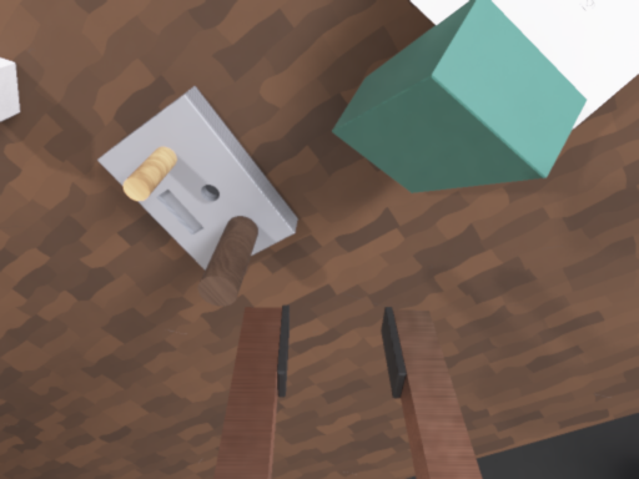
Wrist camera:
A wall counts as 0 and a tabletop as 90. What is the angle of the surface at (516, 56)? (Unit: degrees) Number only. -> 51
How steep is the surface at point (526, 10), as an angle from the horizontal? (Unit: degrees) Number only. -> 0
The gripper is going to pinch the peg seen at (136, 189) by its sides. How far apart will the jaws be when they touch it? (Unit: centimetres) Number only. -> 1.2
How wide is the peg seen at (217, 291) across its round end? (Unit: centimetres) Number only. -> 1.9
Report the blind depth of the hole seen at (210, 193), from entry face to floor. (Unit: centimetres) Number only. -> 0.8
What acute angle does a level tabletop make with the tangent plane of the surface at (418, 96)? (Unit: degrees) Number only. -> 51
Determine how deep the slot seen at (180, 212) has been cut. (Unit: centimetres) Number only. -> 0.4
